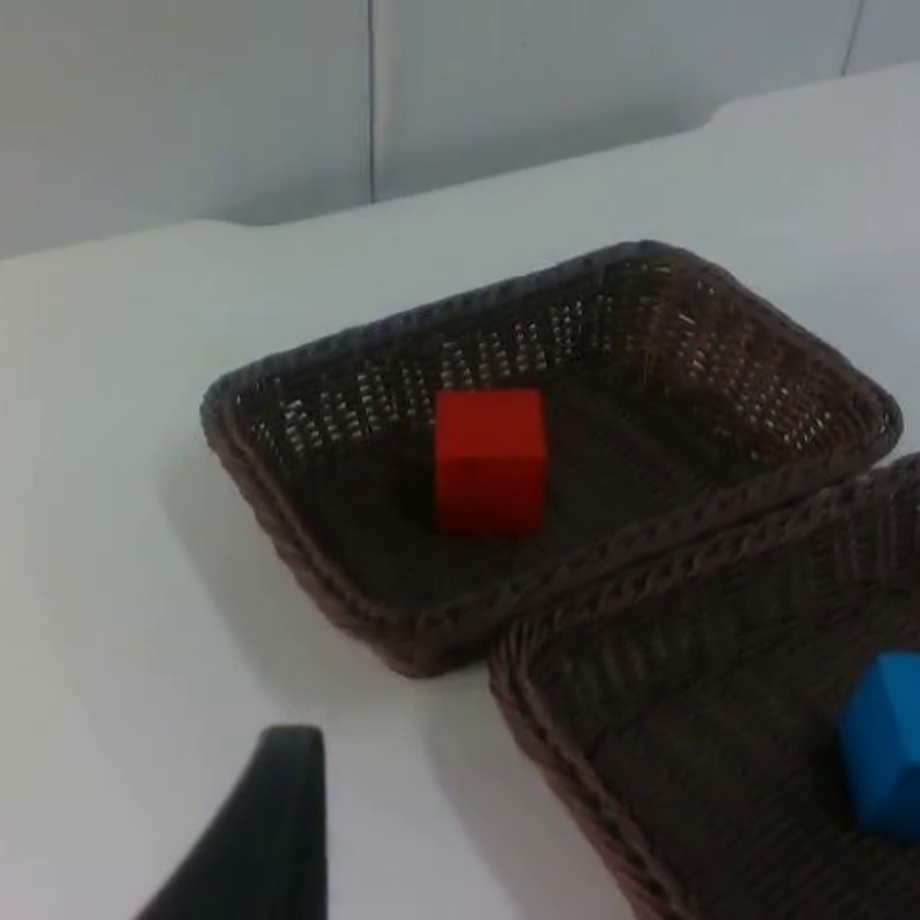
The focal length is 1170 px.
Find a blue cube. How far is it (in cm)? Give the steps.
Position in the image: (899, 744)
Endpoints: (896, 652), (896, 836)
Size in the image = 836 - 652 = 184 px
Actual size ≈ 6.9 cm
Depth = focal length × actual size / size in the image = 1170 × 6.9 / 184 = 43.9 cm
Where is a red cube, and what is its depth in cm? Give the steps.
Position in the image: (489, 455)
Endpoints: (490, 390), (490, 533)
Size in the image = 533 - 390 = 143 px
Actual size ≈ 6.8 cm
Depth = focal length × actual size / size in the image = 1170 × 6.8 / 143 = 55.6 cm
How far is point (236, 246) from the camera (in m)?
0.777
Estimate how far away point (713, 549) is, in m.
0.487
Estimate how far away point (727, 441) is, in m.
0.604
